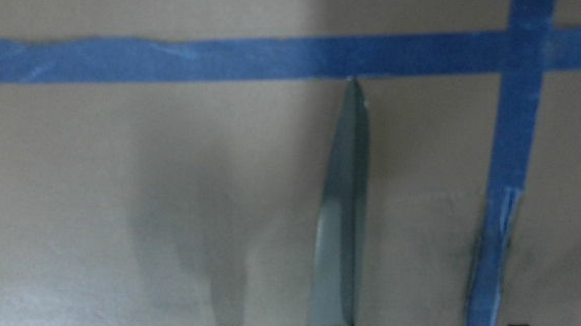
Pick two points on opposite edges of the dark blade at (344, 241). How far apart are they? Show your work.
Physical size ≈ 1.3 cm
Opposite edges: (316, 239), (361, 243)
Apparent size = √((361 - 316)² + (243 - 239)²) = 45 px
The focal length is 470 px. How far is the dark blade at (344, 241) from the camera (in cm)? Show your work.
Depth = focal length · physical size / apparent size = 470 · 1.3 / 45 = 13.6 cm
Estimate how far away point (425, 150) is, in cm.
12.4
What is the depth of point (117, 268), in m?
0.14
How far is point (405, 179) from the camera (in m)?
0.13
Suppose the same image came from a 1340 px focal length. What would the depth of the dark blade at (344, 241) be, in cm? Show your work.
Depth = focal length · physical size / apparent size = 1340 · 1.3 / 45 = 38.7 cm
